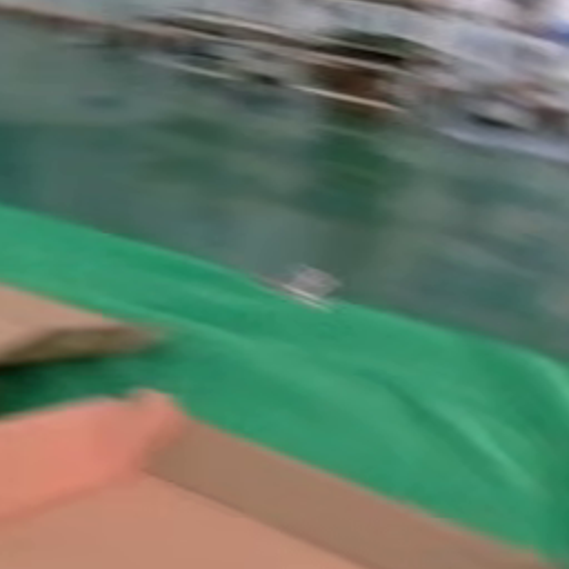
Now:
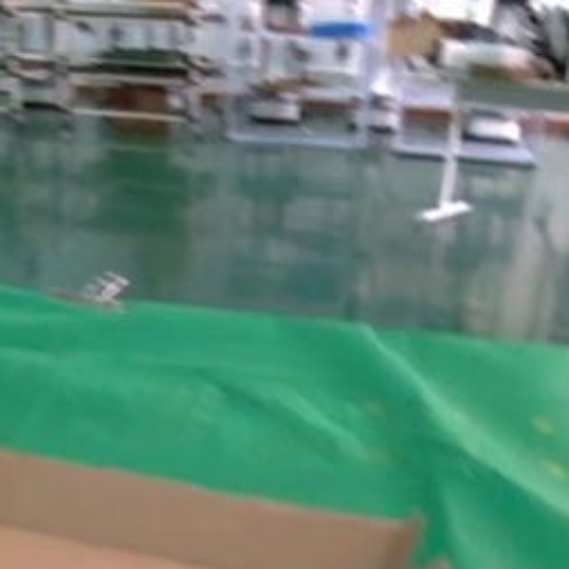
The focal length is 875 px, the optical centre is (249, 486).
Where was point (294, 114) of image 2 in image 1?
[517, 118]
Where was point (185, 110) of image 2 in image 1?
[406, 100]
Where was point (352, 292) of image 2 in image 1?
[543, 310]
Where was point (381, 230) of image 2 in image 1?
out of view
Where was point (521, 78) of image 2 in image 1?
out of view
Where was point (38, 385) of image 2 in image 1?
[234, 366]
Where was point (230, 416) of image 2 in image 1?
[404, 426]
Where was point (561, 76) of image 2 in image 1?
out of view
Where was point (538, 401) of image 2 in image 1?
out of view
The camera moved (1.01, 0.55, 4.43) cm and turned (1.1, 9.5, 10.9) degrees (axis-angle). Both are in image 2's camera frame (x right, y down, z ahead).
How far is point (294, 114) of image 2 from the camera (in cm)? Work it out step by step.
Match in image 1: (517, 118)
Lens distortion: small
With the camera's turn undone = (517, 118) rotated by (-1.1, -9.5, -10.9) degrees = (295, 119)
Parallax in y = 119 - 114 = 5 px, too small to triangulate
Depth by eye ≈ 465.5 cm
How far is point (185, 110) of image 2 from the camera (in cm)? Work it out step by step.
Match in image 1: (406, 100)
Lens distortion: small
With the camera's turn undone = (406, 100) rotated by (-1.1, -9.5, -10.9) degrees = (187, 115)
Parallax in y = 115 - 110 = 5 px, too small to triangulate
Depth by eye ≈ 473.7 cm
